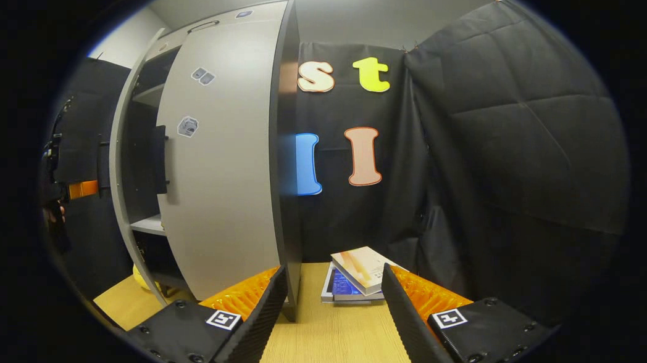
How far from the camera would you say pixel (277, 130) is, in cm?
36.6
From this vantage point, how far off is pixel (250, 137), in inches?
13.8
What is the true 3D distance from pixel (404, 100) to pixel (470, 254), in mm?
972
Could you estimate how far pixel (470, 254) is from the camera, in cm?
59.8
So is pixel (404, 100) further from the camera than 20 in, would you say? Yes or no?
Yes.
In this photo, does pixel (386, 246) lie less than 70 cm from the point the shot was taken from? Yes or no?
No.
